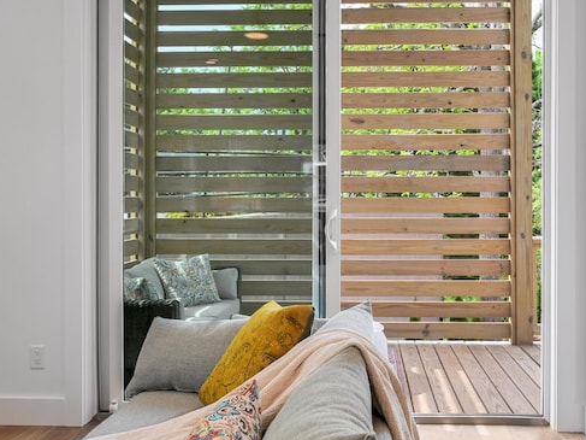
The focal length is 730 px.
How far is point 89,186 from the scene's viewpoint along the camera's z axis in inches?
149

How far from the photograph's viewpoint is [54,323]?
376cm

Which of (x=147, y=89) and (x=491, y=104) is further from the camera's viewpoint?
(x=491, y=104)

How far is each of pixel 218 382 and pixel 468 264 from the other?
3535mm

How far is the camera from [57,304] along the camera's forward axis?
376 centimetres

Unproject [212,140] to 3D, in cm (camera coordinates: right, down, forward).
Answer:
(-41, -41, 375)

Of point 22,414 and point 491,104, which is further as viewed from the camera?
point 491,104

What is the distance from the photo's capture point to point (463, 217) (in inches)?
224

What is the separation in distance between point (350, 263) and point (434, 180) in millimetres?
906

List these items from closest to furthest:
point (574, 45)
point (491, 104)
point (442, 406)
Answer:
point (574, 45) < point (442, 406) < point (491, 104)

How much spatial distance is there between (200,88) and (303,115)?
0.55 meters

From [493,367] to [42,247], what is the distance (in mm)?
3112

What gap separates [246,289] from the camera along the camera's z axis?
12.3 feet

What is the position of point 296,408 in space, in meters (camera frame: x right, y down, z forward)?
(0.01, 0.39, 1.51)

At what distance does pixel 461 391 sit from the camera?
4.52m

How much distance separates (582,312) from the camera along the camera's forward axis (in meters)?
3.56

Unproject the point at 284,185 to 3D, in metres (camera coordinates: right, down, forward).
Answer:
(-0.04, -0.18, 3.74)

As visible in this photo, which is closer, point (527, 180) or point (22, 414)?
point (22, 414)

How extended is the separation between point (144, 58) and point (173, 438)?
7.51 ft

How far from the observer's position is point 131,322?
3.83 meters

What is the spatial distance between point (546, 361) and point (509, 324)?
2.03m

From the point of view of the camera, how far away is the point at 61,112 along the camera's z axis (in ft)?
12.2

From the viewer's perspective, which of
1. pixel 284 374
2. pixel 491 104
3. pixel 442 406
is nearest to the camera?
pixel 284 374
